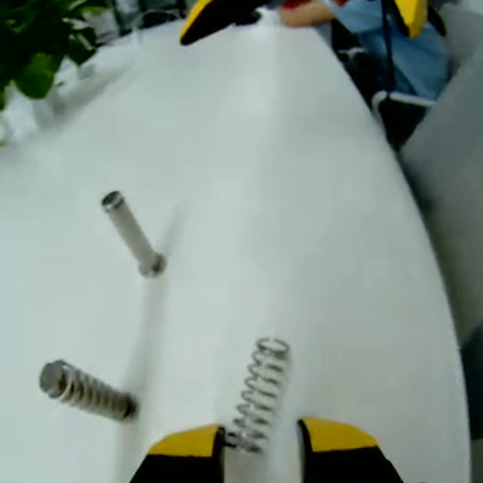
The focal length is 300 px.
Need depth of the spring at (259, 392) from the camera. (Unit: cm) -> 13.2
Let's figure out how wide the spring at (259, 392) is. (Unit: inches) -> 0.8
